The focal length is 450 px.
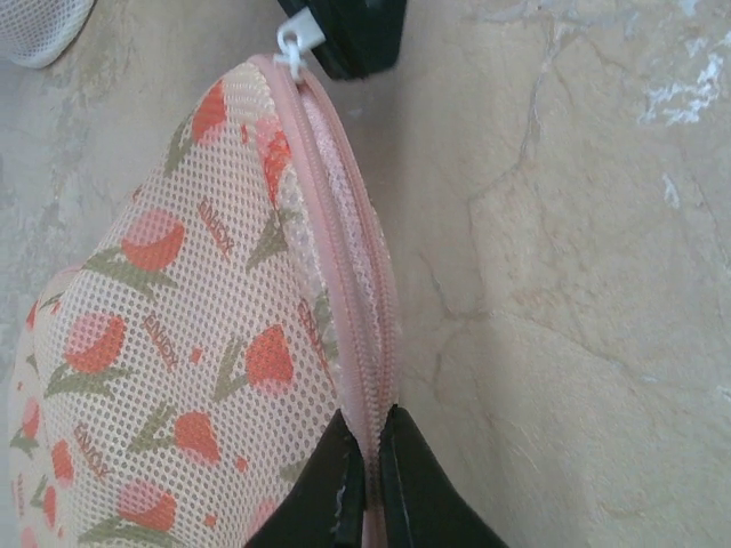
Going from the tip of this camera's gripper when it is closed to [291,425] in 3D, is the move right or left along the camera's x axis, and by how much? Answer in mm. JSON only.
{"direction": "left", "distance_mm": 21}

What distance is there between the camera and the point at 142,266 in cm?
15.9

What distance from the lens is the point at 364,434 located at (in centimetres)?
8.0

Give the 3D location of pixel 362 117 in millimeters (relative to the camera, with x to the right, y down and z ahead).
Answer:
(-2, -76, 213)

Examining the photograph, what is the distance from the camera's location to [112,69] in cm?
34.7

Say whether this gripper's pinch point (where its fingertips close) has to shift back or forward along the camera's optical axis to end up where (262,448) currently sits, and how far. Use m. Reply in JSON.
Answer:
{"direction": "forward", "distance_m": 0.032}

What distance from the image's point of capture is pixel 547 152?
16.6 cm

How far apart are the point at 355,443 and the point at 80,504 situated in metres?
0.156

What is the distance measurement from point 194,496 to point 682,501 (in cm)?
15.3

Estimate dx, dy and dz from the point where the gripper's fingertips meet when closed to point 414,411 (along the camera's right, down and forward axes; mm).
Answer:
(17, 20, 82)

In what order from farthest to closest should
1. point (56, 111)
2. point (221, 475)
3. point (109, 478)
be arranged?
1. point (56, 111)
2. point (109, 478)
3. point (221, 475)

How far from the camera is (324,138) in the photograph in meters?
0.101

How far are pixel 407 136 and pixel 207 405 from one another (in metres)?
0.137

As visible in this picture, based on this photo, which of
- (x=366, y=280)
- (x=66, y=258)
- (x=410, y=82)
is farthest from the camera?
(x=66, y=258)

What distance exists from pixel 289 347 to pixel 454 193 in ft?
0.332

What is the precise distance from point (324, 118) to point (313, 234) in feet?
0.097

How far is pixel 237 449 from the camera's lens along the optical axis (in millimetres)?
135

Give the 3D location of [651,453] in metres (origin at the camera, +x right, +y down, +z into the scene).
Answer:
(0.088, 0.055, 0.136)

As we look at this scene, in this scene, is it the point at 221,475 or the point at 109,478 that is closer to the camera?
the point at 221,475

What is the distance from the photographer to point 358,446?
0.263 ft

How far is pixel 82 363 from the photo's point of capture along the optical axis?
170 millimetres

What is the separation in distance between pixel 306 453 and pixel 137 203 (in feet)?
0.372

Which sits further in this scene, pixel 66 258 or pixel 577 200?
pixel 66 258

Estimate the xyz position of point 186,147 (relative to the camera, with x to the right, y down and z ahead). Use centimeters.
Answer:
(-5.9, -4.2, 14.5)

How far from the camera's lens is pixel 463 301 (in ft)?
0.570

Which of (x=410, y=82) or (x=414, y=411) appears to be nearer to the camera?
(x=414, y=411)

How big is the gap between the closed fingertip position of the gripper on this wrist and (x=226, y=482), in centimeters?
7.1
